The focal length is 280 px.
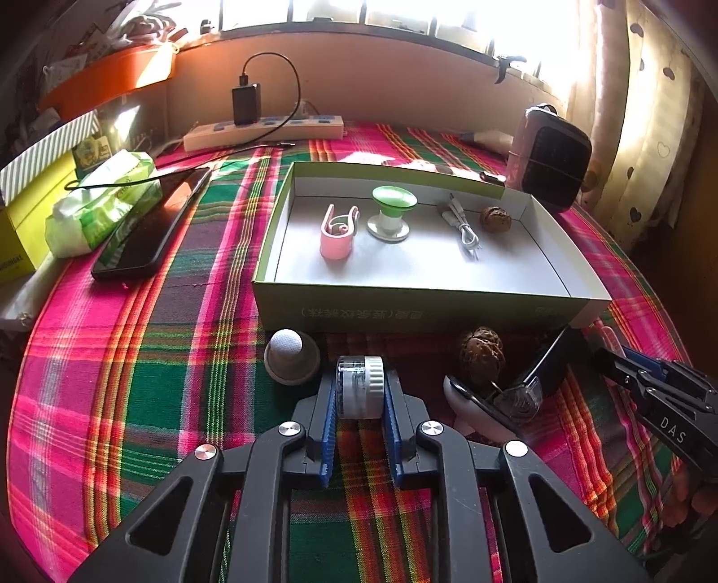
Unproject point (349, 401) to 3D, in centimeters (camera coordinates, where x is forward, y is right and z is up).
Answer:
(10.0, -0.3, -3.6)

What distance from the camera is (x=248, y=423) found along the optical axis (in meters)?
0.110

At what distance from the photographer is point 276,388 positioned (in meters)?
0.123

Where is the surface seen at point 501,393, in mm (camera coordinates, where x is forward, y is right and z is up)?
(111, 66, -41)

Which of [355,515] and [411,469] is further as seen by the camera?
[355,515]

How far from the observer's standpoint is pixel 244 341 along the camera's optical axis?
0.135 meters

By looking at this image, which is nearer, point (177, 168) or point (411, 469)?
point (411, 469)

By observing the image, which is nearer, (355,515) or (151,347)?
(355,515)

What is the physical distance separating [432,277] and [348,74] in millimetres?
477

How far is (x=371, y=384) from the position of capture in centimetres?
10.1

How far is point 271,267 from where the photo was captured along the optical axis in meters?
0.151

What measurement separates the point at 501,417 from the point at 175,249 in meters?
0.231

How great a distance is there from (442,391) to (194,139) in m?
0.456

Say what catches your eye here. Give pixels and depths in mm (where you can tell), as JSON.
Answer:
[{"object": "pink clip", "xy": [337, 233]}, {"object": "black-and-white gadget", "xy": [502, 398], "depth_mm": 112}, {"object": "coiled white cable", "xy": [464, 226]}, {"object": "small clear-and-white jar", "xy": [360, 386]}, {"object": "dark phone", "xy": [150, 224], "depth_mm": 182}, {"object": "walnut", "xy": [495, 219], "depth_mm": 214}]

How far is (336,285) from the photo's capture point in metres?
0.114

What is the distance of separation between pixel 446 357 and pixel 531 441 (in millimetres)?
69

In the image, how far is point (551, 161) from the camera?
244 mm

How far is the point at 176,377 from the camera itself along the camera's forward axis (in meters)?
0.117
